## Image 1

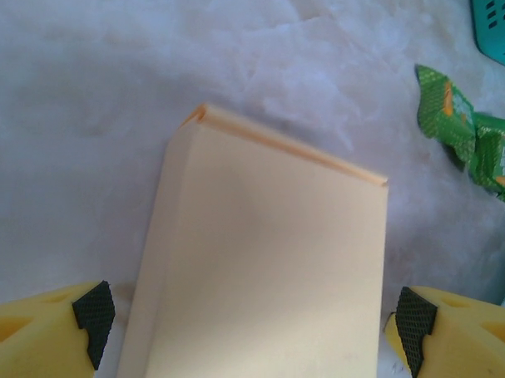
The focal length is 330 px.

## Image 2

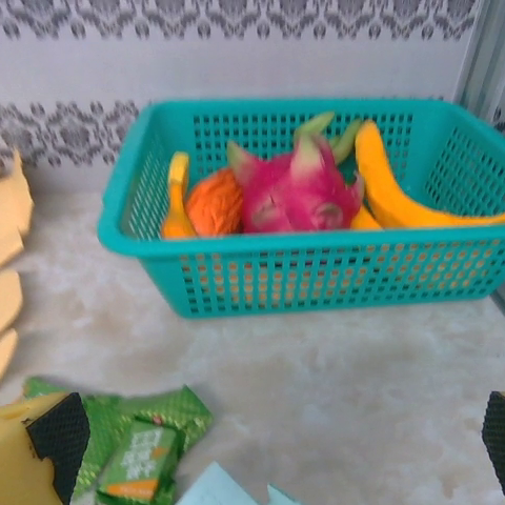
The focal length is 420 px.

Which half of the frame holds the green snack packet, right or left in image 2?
left
